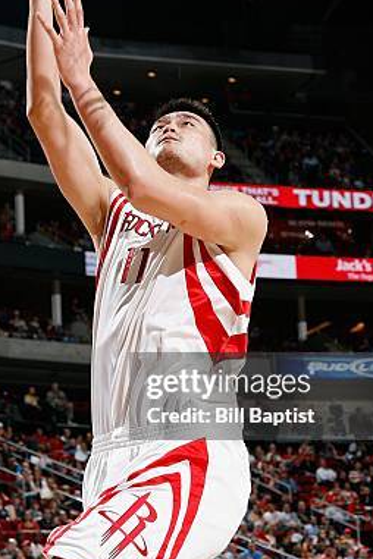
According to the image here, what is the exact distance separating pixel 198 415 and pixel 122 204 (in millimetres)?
769

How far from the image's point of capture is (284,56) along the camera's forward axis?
2949 centimetres

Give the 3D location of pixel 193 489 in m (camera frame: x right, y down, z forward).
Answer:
(0.02, 0.55, 3.46)

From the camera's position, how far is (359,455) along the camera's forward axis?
2196 cm

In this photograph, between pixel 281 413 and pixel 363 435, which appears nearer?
pixel 281 413

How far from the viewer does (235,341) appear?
380cm

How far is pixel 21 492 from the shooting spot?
1686 centimetres

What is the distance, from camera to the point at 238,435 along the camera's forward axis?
3.70 metres

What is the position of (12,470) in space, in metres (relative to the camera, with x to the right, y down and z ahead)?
(-2.35, 2.58, 17.87)

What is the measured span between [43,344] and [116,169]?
71.4 ft

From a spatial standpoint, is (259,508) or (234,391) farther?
(259,508)

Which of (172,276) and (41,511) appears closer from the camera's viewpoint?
(172,276)

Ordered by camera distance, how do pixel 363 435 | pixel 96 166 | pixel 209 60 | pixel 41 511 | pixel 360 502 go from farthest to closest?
pixel 209 60, pixel 363 435, pixel 360 502, pixel 41 511, pixel 96 166

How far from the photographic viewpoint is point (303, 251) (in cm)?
2621

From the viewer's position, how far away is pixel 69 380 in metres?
26.5

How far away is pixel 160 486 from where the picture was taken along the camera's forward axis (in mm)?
3422

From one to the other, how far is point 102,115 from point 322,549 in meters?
14.2

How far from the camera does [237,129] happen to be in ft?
96.9

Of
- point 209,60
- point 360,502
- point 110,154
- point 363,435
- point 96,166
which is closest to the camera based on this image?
point 110,154

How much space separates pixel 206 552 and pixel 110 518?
1.01ft

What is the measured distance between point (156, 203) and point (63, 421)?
18417mm

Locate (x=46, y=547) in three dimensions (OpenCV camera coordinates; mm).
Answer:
(-356, 683, 3363)

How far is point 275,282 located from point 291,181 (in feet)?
9.40
